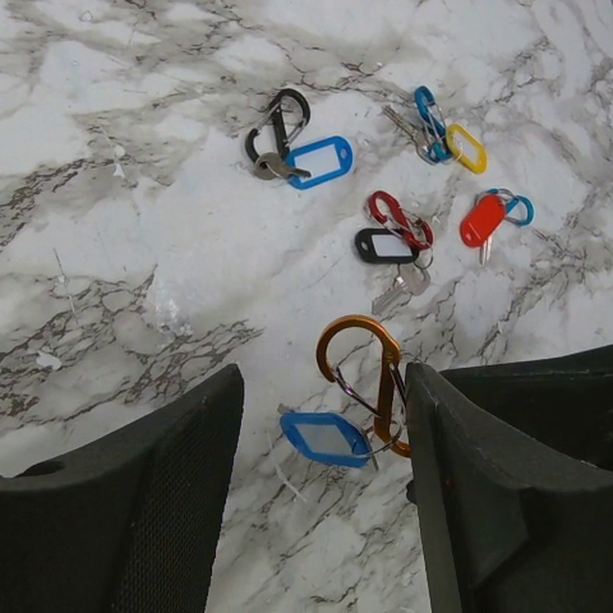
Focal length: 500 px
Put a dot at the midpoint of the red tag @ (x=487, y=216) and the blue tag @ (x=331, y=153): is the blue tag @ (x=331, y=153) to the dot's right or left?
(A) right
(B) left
B
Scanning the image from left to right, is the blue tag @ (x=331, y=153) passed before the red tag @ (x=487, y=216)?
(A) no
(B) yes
B
